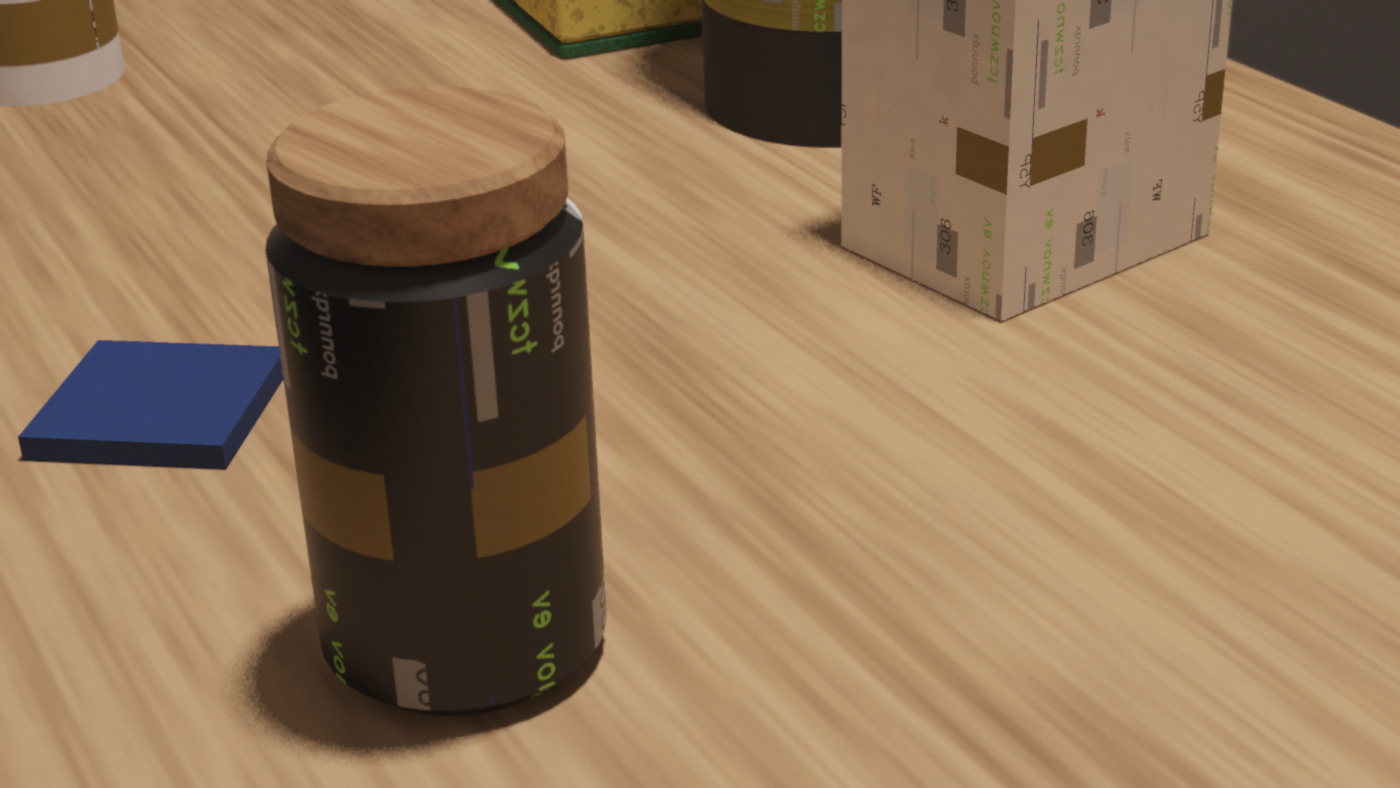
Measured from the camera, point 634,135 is 709 millimeters away.
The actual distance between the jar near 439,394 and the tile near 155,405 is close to 174 millimeters.
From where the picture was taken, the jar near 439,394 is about 388 millimeters away.
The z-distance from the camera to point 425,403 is 389 millimeters.
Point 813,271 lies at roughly 612 millimeters from the camera.
